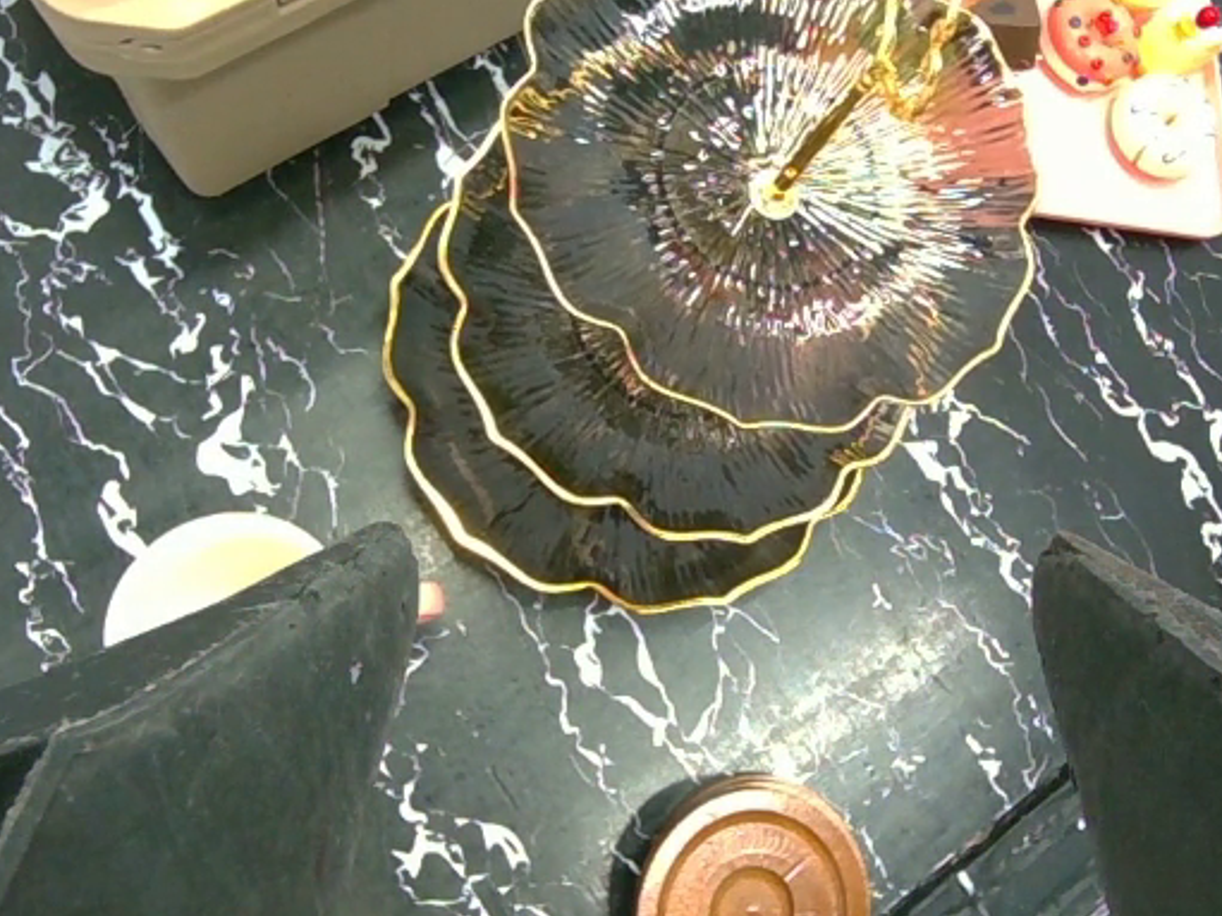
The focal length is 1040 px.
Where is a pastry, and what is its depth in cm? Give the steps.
Location: (1161, 115)
Edge pixels: (1110, 126), (1213, 126)
Apparent size = 1213 - 1110 = 103 px
Physical size ≈ 6.9 cm
Distance from the camera = focal length × physical size / apparent size = 1040 × 6.9 / 103 = 69.7 cm
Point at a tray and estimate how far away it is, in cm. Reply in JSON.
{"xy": [1089, 187], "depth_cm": 66.3}
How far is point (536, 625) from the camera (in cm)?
50.4
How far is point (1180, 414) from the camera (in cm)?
64.7
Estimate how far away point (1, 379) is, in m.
0.461
